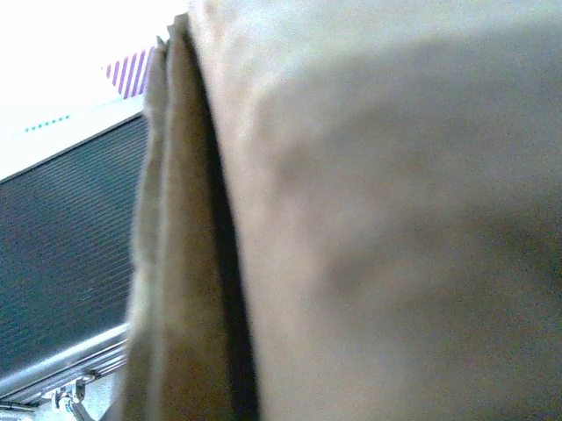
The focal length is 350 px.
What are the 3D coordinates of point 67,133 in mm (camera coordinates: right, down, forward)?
(-287, -107, 470)

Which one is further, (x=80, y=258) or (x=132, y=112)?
(x=132, y=112)

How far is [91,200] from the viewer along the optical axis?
0.857ft

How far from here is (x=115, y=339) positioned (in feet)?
0.668

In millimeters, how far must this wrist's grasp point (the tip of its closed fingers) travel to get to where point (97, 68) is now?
479

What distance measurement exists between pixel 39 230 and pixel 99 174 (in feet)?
0.201

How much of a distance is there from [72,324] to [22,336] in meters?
0.037

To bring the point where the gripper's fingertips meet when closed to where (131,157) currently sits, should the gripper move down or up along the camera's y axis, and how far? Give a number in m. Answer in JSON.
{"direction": "up", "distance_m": 0.079}

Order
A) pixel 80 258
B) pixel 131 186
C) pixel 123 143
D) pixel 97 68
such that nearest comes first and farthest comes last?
pixel 80 258, pixel 131 186, pixel 123 143, pixel 97 68

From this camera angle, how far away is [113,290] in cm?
21.0

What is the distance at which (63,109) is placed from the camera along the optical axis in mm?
492

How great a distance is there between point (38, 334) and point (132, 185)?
0.113 metres

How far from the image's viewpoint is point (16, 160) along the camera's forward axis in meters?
0.471

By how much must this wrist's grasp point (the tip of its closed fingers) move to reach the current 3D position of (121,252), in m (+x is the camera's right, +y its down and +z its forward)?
(-0.102, -0.009, 0.132)

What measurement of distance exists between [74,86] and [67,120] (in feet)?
0.179

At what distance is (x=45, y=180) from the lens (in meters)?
0.296

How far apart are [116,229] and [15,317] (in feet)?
0.272

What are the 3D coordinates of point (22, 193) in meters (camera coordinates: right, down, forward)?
(-0.219, -0.016, 0.295)

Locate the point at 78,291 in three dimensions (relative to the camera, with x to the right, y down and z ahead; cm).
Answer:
(-12.5, 5.1, 21.7)

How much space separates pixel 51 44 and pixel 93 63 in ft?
0.157

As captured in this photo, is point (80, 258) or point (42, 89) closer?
point (80, 258)

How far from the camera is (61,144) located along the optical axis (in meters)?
0.460

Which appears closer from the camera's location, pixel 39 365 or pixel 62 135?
pixel 39 365

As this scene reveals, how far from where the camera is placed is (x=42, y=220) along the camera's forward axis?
266 mm

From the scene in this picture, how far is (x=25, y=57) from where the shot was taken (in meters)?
0.429

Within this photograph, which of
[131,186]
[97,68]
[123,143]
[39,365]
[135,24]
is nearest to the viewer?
[39,365]
